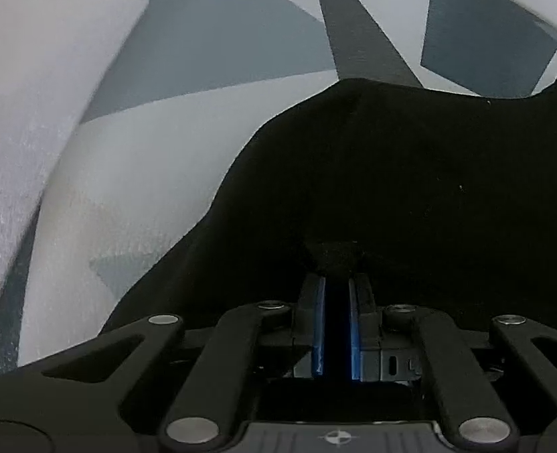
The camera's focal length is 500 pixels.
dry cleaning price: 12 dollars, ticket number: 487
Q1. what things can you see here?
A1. black cloth, geometric patterned surface, dark gripper

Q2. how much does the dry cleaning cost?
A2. 12 dollars

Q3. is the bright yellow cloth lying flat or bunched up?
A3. the cloth isn't yellow, it's black, and it's spread out with some soft folds.

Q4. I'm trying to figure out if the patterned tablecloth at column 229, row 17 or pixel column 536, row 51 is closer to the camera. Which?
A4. patterned tablecloth at column 229, row 17

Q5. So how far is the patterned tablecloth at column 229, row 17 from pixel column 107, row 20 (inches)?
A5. 2.3

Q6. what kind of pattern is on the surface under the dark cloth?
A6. it has angular geometric shapes in shades of grey and white.

